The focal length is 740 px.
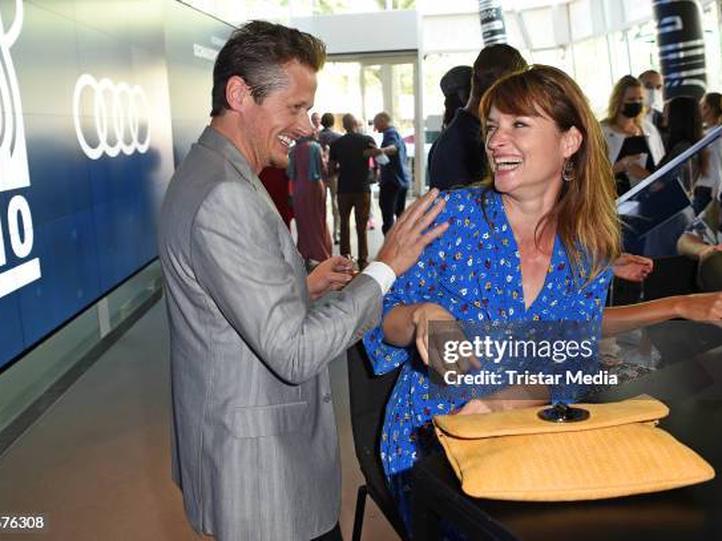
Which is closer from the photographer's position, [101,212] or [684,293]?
[684,293]

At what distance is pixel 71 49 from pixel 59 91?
1.44 ft

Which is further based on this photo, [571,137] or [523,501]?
[571,137]

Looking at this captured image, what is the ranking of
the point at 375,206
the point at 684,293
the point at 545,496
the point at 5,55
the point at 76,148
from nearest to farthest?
the point at 545,496
the point at 684,293
the point at 5,55
the point at 76,148
the point at 375,206

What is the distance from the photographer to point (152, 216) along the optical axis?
6563 millimetres

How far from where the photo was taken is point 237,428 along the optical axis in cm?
136

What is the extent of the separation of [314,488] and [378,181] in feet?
27.5

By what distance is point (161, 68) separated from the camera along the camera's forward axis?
6825mm

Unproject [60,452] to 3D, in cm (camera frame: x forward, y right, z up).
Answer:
(367, -150, -91)

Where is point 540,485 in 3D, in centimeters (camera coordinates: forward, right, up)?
(93, 23, -27)

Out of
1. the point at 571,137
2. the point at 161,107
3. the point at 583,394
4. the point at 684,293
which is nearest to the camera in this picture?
the point at 583,394

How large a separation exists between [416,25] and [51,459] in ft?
37.9

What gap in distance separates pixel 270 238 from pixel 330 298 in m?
0.18

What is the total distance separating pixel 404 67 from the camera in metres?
14.1

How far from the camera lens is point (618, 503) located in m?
0.94

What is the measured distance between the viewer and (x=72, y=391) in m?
4.58

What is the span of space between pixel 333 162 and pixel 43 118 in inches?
187

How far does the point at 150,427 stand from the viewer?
3985mm

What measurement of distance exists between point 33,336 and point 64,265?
587 mm

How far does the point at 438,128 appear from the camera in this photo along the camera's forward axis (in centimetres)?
1625

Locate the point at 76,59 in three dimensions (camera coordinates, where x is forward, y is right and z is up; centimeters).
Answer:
(481, -187, 139)

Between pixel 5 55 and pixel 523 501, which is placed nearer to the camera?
pixel 523 501

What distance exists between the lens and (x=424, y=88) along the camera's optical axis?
1478 centimetres
